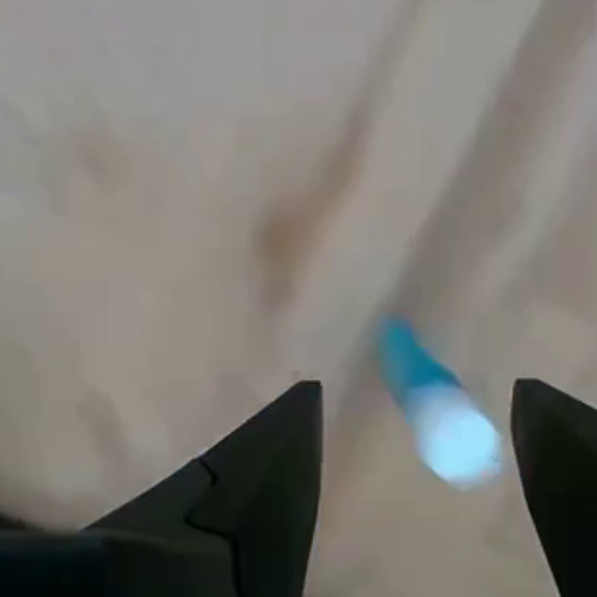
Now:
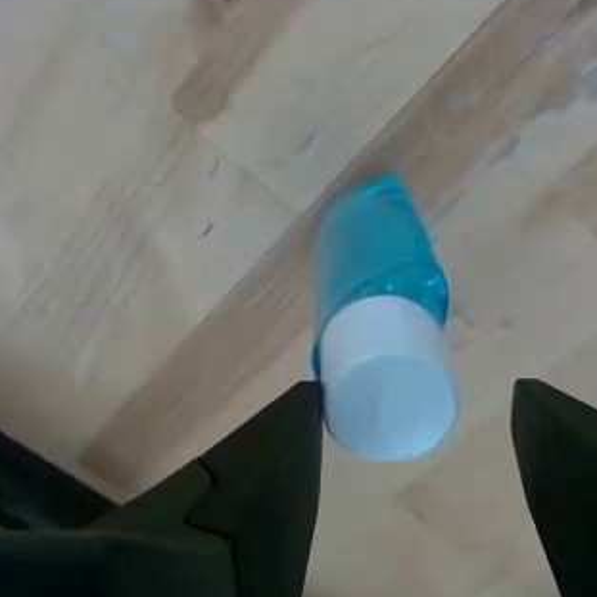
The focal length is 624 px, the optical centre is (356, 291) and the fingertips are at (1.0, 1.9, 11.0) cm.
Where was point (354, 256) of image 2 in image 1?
[396, 367]
